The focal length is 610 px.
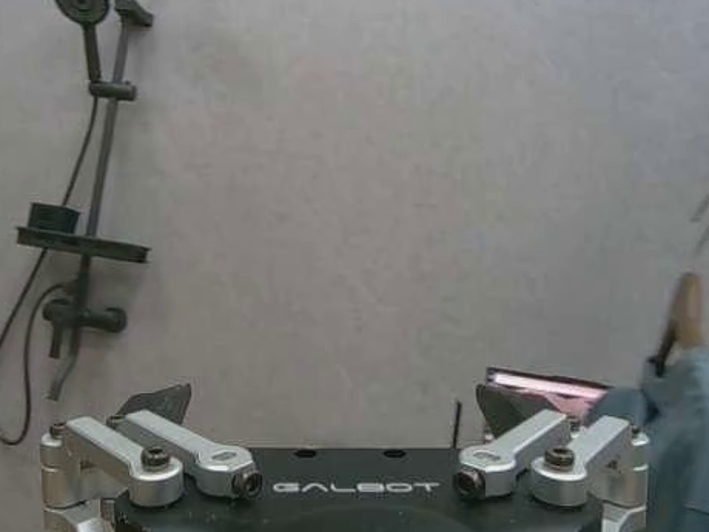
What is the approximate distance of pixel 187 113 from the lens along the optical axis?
4.723 feet

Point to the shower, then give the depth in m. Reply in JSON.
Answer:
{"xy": [84, 191], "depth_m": 1.433}

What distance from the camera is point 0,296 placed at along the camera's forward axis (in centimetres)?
143.2

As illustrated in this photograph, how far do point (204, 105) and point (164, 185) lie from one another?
218 mm

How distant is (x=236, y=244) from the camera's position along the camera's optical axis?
1432 mm

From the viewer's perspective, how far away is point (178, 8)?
4.741 ft

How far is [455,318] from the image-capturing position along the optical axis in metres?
1.425

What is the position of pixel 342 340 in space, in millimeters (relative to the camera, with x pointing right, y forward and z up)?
(-28, 1426, -173)

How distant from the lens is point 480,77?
143.4 centimetres

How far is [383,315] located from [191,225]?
50.4 centimetres

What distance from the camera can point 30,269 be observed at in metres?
1.432

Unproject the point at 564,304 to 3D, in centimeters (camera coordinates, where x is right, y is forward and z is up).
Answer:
(47.9, 142.4, -8.8)

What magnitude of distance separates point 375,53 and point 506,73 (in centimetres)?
30.9

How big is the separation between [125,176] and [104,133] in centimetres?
11.5

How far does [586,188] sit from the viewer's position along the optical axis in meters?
1.428
